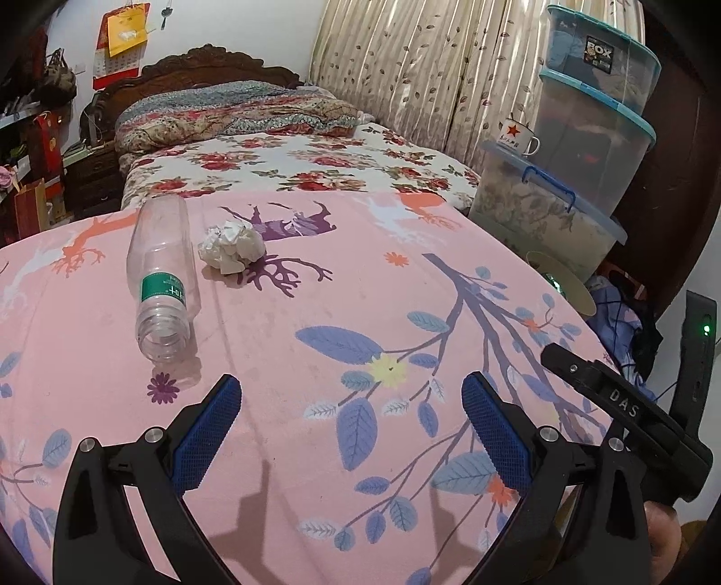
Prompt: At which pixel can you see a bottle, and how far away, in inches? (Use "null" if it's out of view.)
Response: (162,279), 6.6 inches

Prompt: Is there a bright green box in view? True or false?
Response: false

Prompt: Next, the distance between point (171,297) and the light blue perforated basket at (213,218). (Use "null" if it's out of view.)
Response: null

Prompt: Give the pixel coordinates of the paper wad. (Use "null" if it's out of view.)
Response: (232,248)

